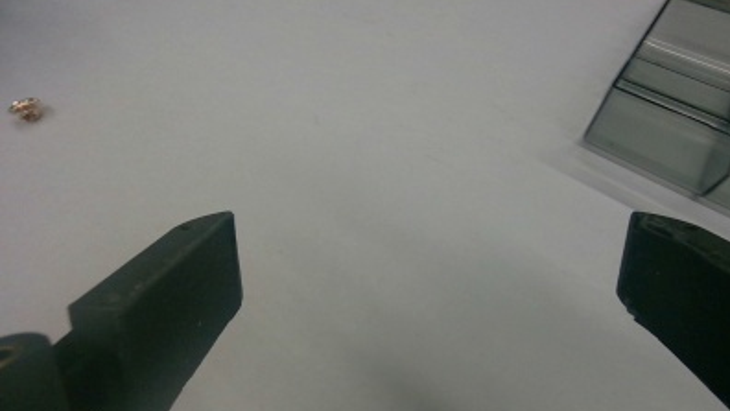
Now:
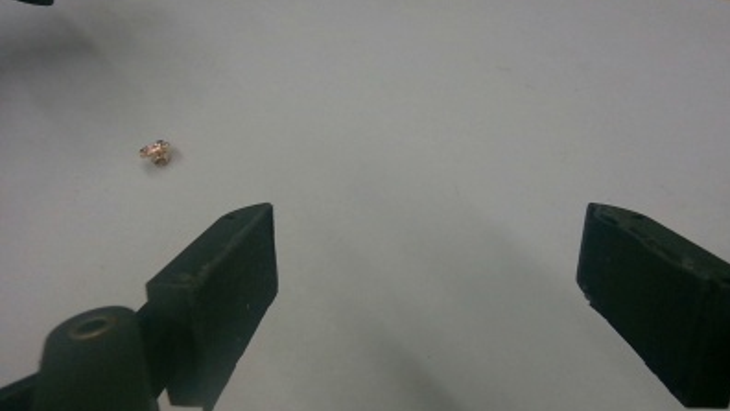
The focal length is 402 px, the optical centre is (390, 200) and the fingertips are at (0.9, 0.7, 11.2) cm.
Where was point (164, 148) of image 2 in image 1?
[33, 104]
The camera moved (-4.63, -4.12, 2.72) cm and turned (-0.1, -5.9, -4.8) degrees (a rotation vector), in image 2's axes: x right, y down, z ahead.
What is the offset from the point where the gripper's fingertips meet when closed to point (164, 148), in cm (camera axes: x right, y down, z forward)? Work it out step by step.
Match in image 1: (33, 104)
Lens distortion: small
Corrected for the turn = (33, 104) rotated by (0.1, 5.9, 4.8) degrees = (109, 85)
Disparity in y = 85 − 148 = -63 px
Pixels from centre = 85 − 200 = -115 px
Depth = (focal length × move down − pixels from centre × move ahead) ÷ disparity = (402 × (-4.12) − (-115) × 2.72) ÷ (-63) = (-1656.24 − (-312.8)) ÷ (-63) = -1343.44 ÷ (-63) = 21.3 cm
Right of the camera = (x − centre x) × depth ÷ focal length = (164 − 390) × 21.3 ÷ 402 = -12.0 cm
Down from the camera = (y − centre y) × depth ÷ focal length = (148 − 200) × 21.3 ÷ 402 = -2.8 cm
From the fingertips = (right, down, depth) − fingertips = (-12.0, -2.8, 21.3) − (0.9, 0.7, 11.2) = (-12.9, -3.5, 10.1) cm
Would the fingertips close on that exact spot? no
